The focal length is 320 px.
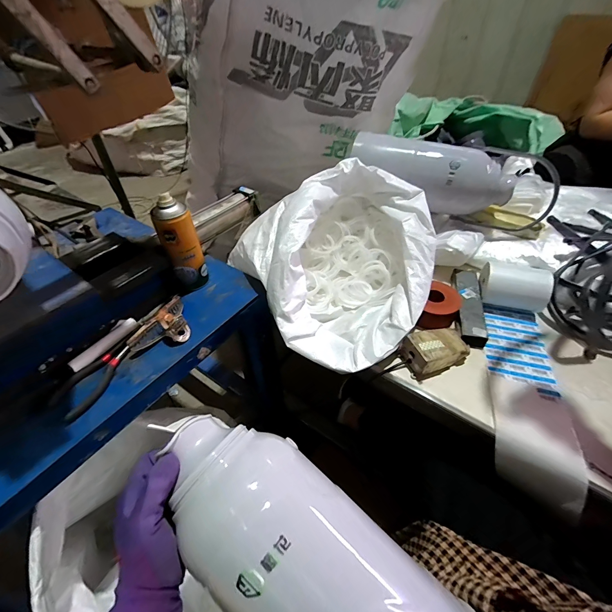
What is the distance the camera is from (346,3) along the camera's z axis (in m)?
0.63

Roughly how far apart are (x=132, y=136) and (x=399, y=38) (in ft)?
7.25

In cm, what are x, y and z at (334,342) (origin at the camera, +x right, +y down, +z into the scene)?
(5.3, 6.7, 58.8)

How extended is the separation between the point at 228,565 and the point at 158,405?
0.92 meters

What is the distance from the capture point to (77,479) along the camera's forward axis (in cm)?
60.3

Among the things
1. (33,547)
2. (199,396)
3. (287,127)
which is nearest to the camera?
(33,547)

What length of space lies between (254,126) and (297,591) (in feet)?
2.91

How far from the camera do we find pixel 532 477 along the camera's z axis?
1.561 feet

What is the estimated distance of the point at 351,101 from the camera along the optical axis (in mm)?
777

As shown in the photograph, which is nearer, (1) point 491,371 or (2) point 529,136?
(1) point 491,371

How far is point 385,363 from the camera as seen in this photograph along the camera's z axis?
0.60 m

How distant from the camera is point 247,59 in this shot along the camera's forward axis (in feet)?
2.35

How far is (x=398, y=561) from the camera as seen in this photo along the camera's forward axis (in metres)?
0.32

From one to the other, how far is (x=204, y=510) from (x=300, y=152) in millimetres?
827

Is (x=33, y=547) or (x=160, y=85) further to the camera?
(x=160, y=85)

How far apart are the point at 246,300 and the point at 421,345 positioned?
1.063 ft

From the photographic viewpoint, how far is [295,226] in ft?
1.88

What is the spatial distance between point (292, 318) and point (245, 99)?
57.4cm

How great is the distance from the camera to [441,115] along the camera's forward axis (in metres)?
1.93

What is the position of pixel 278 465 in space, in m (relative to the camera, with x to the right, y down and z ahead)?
(-0.029, 0.169, 0.341)

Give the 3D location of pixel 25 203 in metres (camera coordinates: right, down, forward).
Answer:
(-1.599, -0.583, 1.834)

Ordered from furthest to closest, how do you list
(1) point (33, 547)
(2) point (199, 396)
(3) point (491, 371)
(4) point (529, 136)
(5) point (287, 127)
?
(4) point (529, 136) > (2) point (199, 396) > (5) point (287, 127) > (3) point (491, 371) > (1) point (33, 547)

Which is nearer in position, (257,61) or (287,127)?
(257,61)
